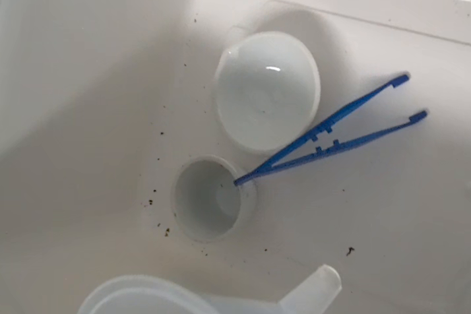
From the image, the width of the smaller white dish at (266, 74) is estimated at 6.4 centimetres.
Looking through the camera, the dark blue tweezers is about 26.2 centimetres away.
